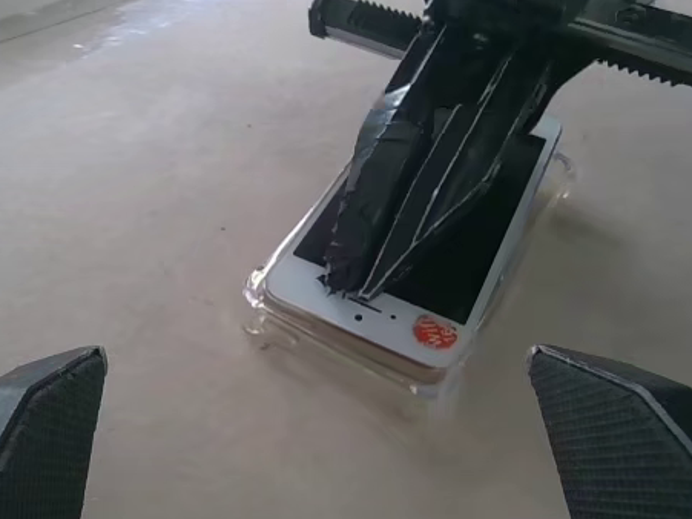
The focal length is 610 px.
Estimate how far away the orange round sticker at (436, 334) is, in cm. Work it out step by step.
Physical size ≈ 1.1 cm
Edges: (413, 324), (454, 342)
Size in pixels = sqrt((454 - 413)^2 + (342 - 324)^2) = 45 px
Depth = focal length * physical size / size in pixels = 610 * 1.1 / 45 = 14.9 cm
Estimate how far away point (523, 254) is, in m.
0.18
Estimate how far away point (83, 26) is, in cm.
27.3
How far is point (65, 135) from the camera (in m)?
0.22
